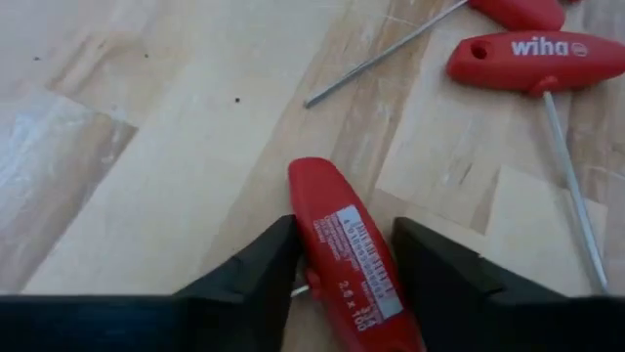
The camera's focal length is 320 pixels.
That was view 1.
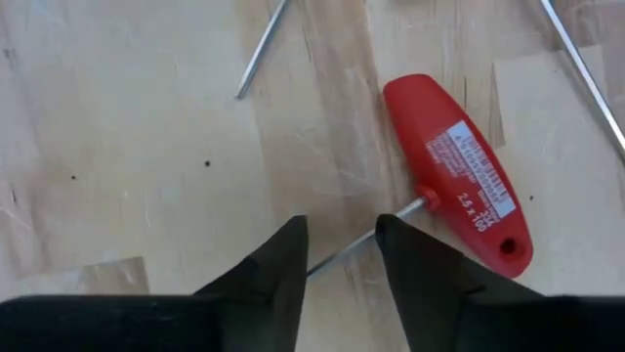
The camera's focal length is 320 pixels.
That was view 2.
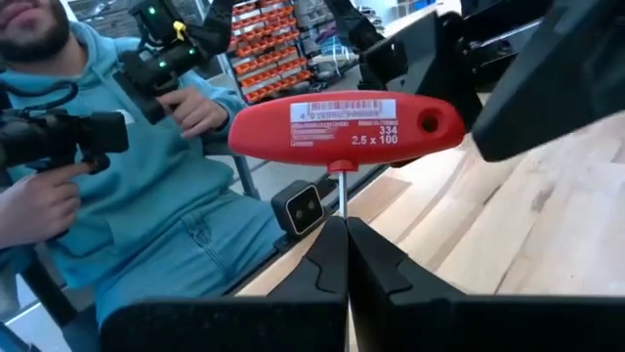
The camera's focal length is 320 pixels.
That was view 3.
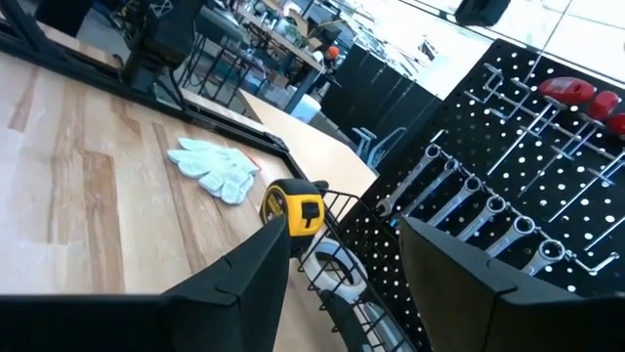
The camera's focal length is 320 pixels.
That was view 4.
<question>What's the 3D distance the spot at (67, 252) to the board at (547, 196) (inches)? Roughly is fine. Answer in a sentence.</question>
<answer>Measured point to point, the spot at (67, 252) and the board at (547, 196) are 19 inches apart.</answer>
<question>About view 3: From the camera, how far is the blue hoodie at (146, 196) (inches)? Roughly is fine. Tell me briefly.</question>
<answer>The depth of the blue hoodie at (146, 196) is 24 inches.</answer>
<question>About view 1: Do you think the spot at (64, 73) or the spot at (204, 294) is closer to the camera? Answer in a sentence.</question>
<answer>Comparing how far the spot at (64, 73) and the spot at (204, 294) are from the camera, the nearer is the spot at (204, 294).</answer>
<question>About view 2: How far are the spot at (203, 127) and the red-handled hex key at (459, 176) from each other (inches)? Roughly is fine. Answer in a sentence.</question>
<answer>The red-handled hex key at (459, 176) lies at a distance from the spot at (203, 127) of about 3 inches.</answer>
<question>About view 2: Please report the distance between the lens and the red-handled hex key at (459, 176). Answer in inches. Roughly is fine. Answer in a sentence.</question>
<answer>Looking through the camera, the red-handled hex key at (459, 176) is about 4 inches away.</answer>
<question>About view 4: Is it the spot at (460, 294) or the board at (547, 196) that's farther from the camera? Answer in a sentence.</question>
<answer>Of the spot at (460, 294) and the board at (547, 196), the more distant from the viewpoint is the board at (547, 196).</answer>
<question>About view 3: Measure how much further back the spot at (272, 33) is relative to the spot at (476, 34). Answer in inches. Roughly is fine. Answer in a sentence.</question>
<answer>The depth gap between the spot at (476, 34) and the farther spot at (272, 33) is 115 inches.</answer>
